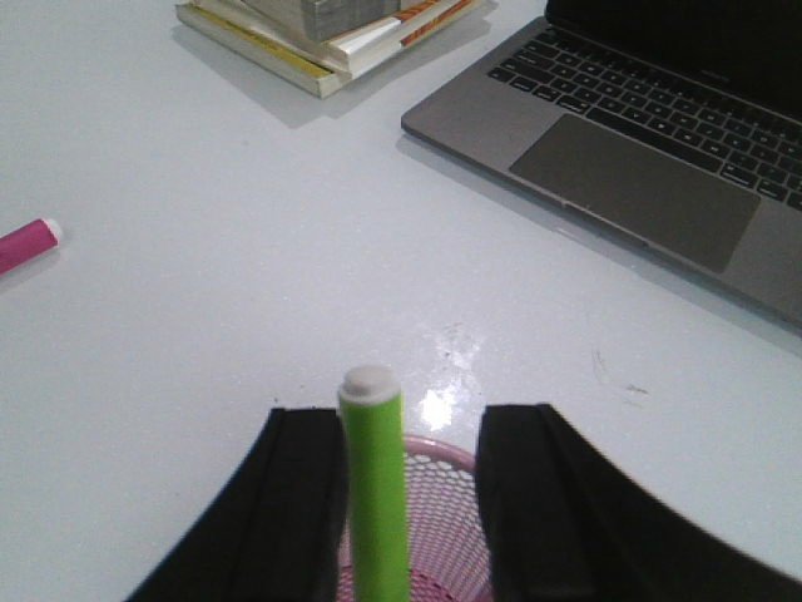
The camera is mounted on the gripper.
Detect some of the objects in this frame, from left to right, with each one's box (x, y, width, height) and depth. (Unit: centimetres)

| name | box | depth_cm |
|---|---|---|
| book | [175, 4, 176, 94] | 42.9 |
| book | [189, 0, 293, 79] | 42.1 |
| pink mesh cup | [337, 435, 155, 167] | 19.6 |
| gray laptop | [402, 0, 400, 325] | 43.6 |

